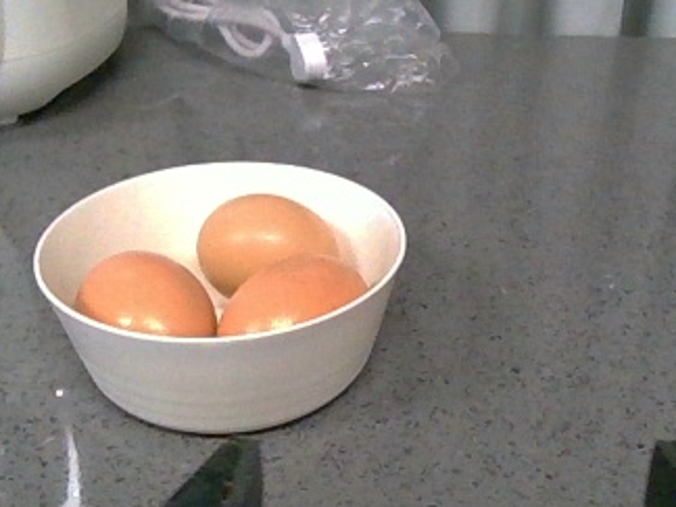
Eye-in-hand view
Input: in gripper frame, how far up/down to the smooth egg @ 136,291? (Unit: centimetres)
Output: 6.2 cm down
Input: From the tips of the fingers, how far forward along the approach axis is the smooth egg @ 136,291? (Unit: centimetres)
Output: about 14.2 cm
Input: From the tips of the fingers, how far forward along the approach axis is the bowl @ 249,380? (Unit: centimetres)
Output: about 11.3 cm
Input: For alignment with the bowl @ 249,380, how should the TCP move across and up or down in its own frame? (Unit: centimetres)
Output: 4.3 cm left; 7.4 cm down
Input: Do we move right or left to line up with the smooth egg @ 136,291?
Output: left
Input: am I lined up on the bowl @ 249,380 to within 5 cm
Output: no
